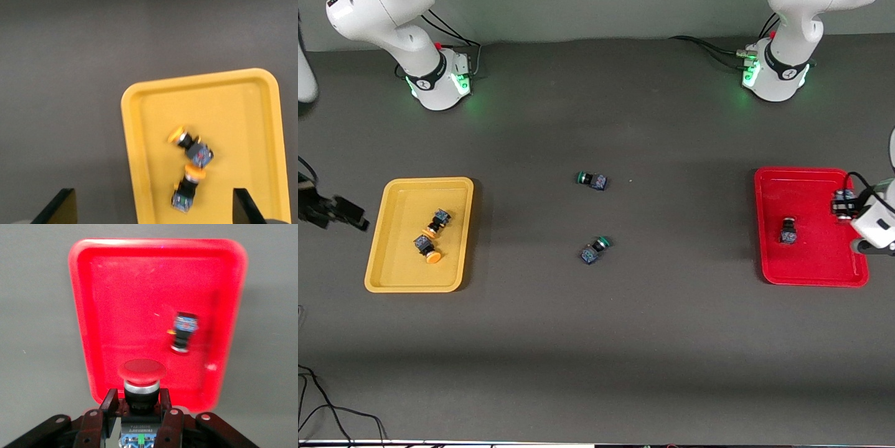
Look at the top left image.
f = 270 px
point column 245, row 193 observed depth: 14.0 centimeters.
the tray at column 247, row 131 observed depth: 46.2 centimeters.
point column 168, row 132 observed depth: 49.1 centimeters.
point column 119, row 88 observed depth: 50.2 centimeters.
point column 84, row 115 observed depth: 52.2 centimeters.
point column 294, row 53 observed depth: 43.3 centimeters.
